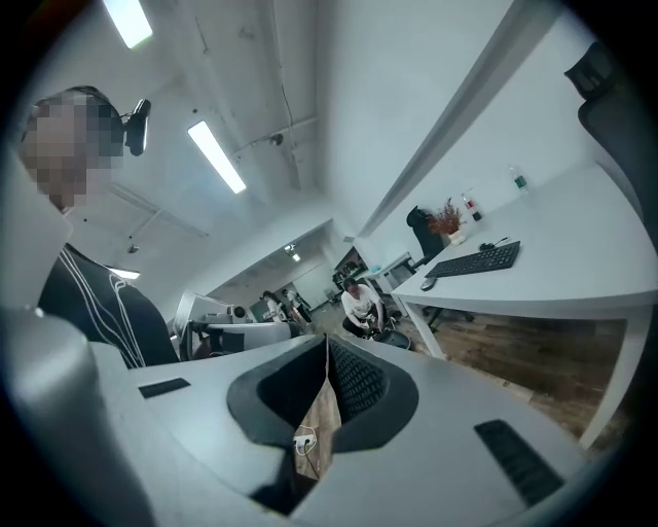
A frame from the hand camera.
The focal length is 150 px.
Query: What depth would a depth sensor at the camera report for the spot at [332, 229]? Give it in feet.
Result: 12.6 feet or so.
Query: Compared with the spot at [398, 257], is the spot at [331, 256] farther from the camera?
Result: Yes.
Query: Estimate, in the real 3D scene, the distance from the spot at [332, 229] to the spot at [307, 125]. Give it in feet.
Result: It's about 7.7 feet.
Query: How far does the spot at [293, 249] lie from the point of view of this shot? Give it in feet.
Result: The spot at [293, 249] sits about 16.1 feet away.
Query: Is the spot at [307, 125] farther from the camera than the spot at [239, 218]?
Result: No.
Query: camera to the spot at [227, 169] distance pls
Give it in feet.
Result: 5.2 feet.
